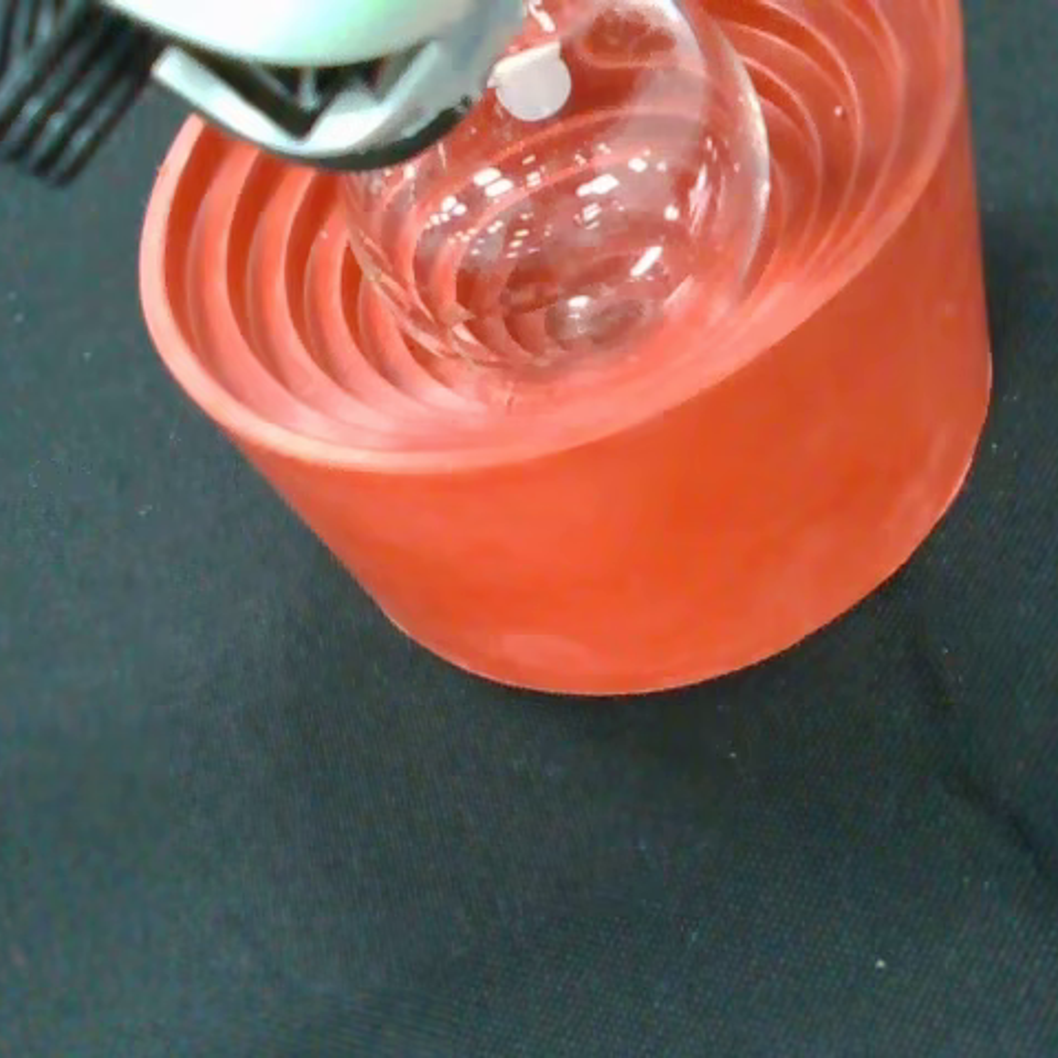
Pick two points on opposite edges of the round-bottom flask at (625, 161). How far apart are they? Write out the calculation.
True size: about 4.7 cm
Edge pixels: (427, 346), (737, 58)
Size in pixels = sqrt((737 - 427)^2 + (346 - 58)^2) = 423 px
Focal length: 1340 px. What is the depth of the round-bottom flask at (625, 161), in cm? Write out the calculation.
Distance from the camera = focal length * true size / size in pixels = 1340 * 4.7 / 423 = 14.9 cm
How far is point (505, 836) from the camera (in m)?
0.162
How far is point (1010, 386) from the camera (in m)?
0.174
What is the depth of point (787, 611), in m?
0.155
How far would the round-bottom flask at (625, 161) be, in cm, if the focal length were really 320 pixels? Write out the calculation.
Distance from the camera = focal length * true size / size in pixels = 320 * 4.7 / 423 = 3.6 cm
